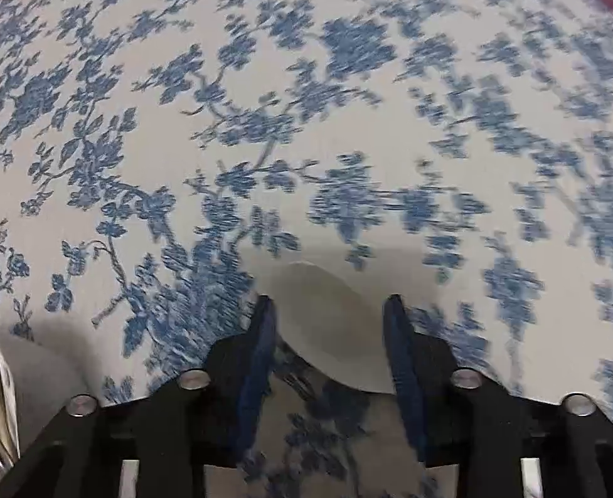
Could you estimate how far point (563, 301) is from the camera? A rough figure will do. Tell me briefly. Depth: 152 mm.
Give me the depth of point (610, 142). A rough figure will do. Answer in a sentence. I'd say 195 mm.
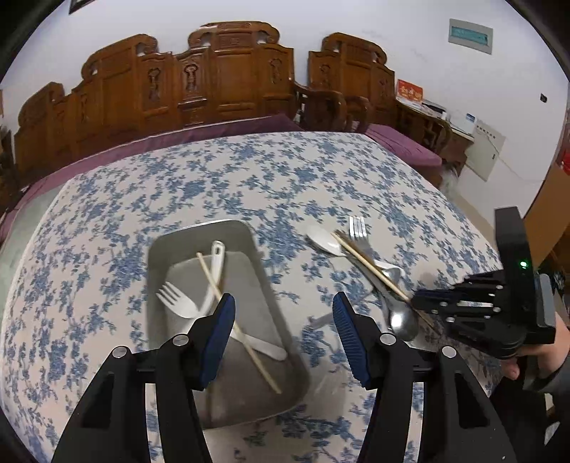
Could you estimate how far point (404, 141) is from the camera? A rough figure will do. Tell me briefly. Depth: 1035 mm.
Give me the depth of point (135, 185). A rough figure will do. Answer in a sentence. I'd say 397 mm.
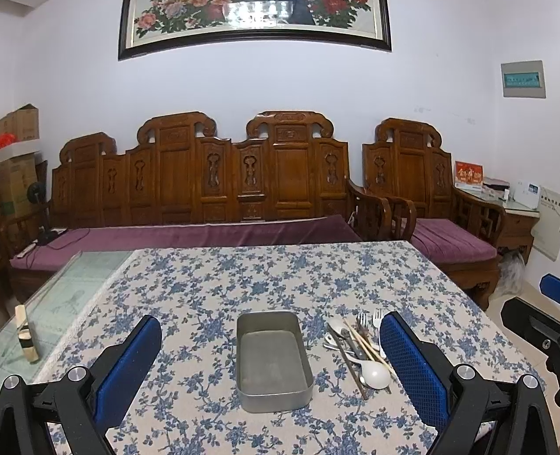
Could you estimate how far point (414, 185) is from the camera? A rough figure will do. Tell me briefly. Depth: 1628 mm.
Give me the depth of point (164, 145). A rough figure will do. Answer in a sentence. I'd say 1515 mm.
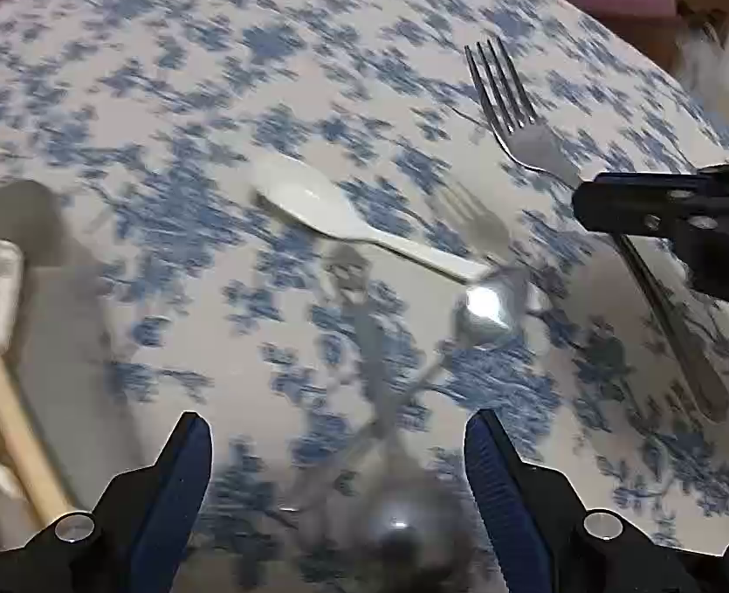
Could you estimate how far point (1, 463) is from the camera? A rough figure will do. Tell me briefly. Depth: 167 mm.
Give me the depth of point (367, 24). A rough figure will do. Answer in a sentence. I'd say 411 mm.
